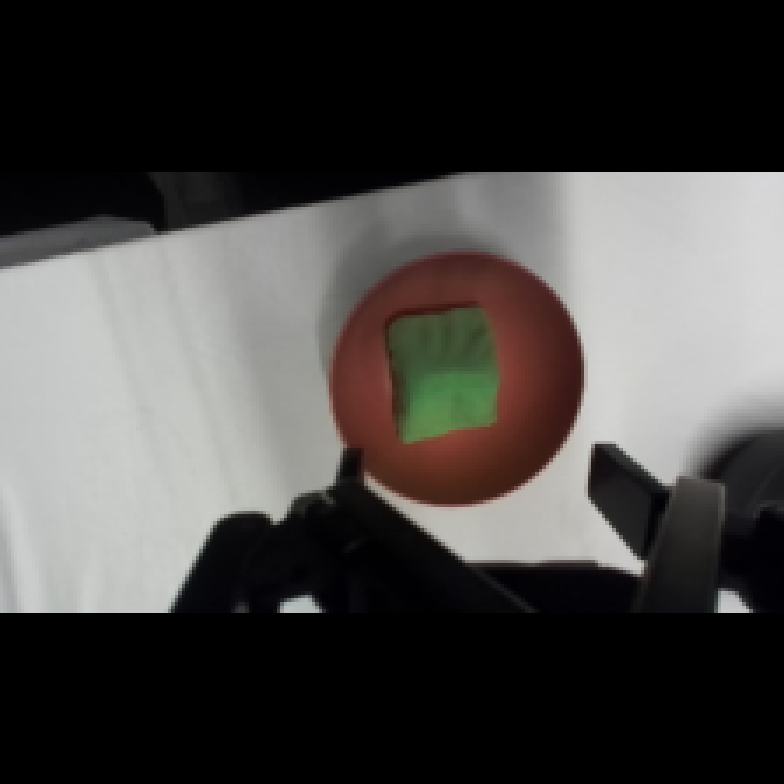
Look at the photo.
As far as I can tell, the green triangle is 0.301 metres from the camera.
The pink bowl has a depth from the camera of 0.312 metres.
In reality, the green triangle is 0.073 metres wide.
distance from the green triangle at pixel (442, 372) to the pink bowl at pixel (533, 334) is roughly 0.075 metres
